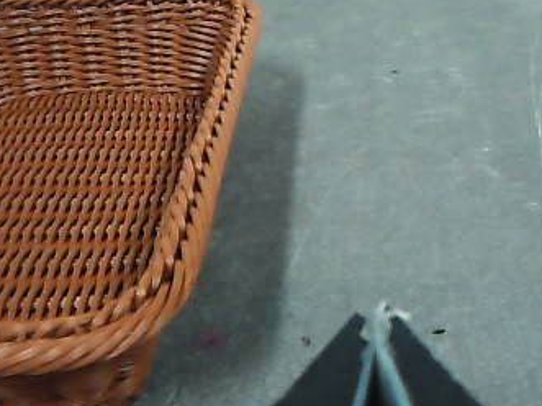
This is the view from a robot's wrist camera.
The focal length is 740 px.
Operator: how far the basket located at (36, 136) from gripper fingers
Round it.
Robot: It's 32 centimeters.
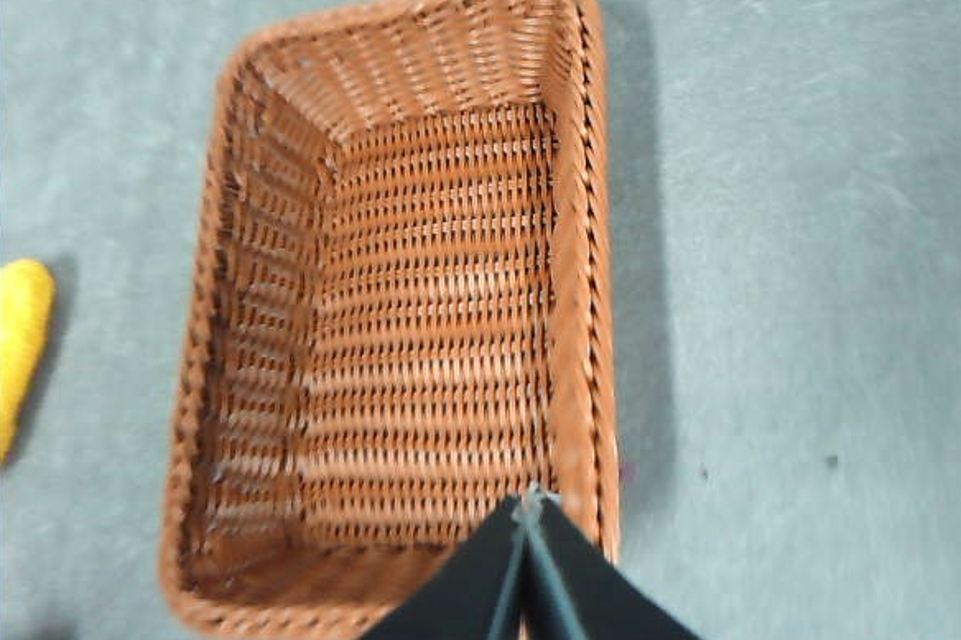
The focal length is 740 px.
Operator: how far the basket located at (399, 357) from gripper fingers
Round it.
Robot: It's 24 centimeters.
